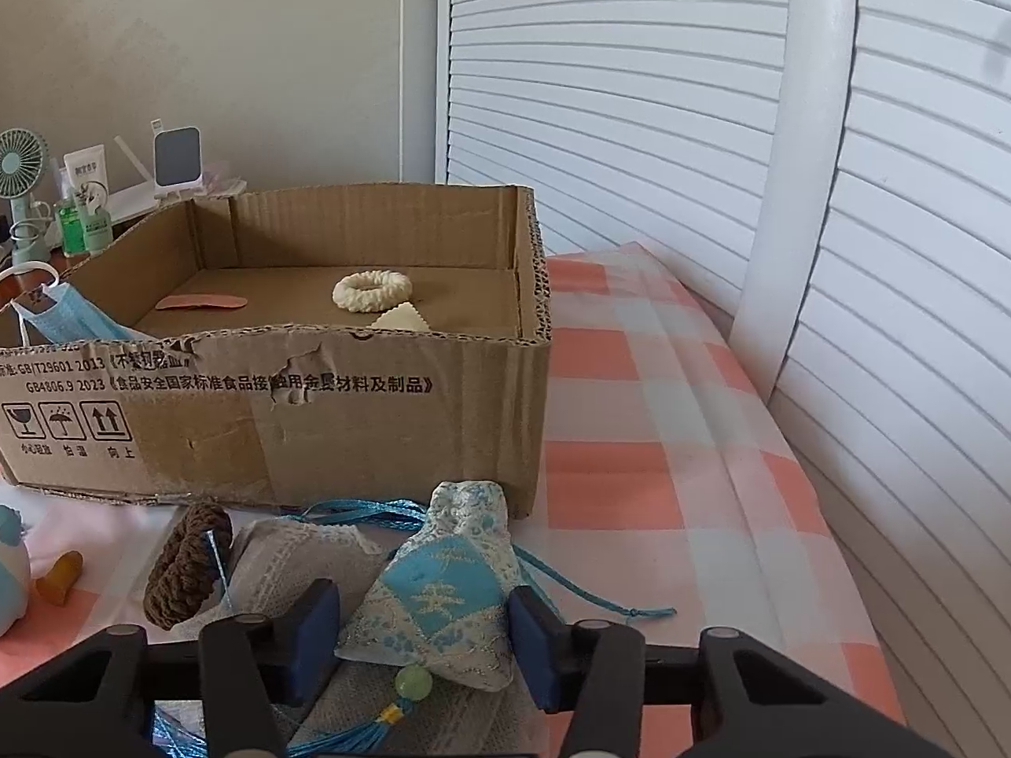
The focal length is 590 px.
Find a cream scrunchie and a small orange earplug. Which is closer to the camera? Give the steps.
Cream scrunchie: at (367, 291), depth ~ 35.0 cm
Small orange earplug: at (53, 586), depth ~ 18.9 cm
Depths: 18.9 < 35.0
Closer to the camera: small orange earplug
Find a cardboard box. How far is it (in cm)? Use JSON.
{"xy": [284, 401], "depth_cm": 19.2}
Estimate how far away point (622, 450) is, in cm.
25.6
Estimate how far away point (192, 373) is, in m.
0.188
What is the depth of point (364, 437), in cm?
19.8
